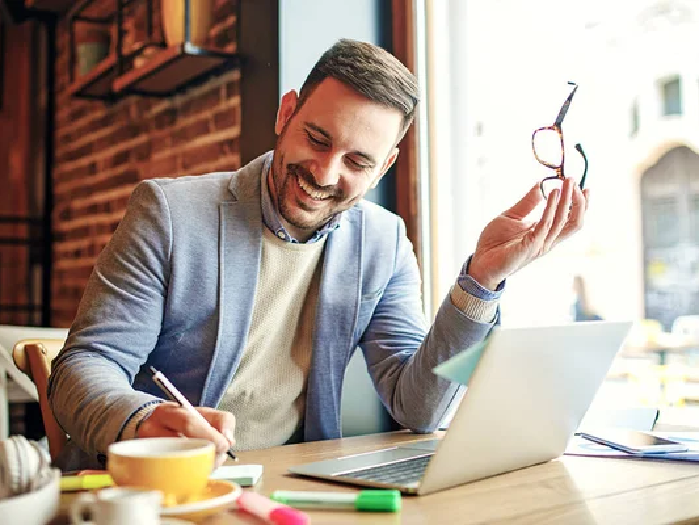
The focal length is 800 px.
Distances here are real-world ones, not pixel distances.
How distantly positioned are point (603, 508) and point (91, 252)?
293cm

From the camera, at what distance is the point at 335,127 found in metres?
1.36

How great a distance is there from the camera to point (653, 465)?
3.60 feet

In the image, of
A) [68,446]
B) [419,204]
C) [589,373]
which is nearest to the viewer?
[589,373]

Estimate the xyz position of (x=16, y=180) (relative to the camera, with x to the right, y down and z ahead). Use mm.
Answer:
(-1695, -417, 4119)

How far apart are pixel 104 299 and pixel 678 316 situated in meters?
1.12

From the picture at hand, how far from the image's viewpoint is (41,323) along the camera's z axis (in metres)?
3.99

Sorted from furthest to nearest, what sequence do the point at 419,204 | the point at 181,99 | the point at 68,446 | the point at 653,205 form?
1. the point at 181,99
2. the point at 419,204
3. the point at 653,205
4. the point at 68,446

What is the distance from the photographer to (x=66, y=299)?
370cm

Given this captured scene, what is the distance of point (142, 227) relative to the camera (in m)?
1.35

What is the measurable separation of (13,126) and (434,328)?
3471 mm

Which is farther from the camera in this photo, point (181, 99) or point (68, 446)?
point (181, 99)

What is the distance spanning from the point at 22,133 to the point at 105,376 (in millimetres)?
3375

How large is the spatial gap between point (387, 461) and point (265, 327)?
46 centimetres

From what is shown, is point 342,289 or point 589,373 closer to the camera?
point 589,373

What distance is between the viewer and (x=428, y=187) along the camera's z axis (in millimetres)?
2064

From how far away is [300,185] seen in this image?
1.42m

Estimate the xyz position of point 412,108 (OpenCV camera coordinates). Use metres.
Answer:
(0.11, -0.28, 1.47)

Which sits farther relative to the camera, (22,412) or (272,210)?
(22,412)

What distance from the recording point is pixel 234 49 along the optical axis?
7.63 ft

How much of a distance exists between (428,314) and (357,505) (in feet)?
4.02

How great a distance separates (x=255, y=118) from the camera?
81.9 inches

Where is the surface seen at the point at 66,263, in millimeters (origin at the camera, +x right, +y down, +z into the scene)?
(-1304, 3, 3723)
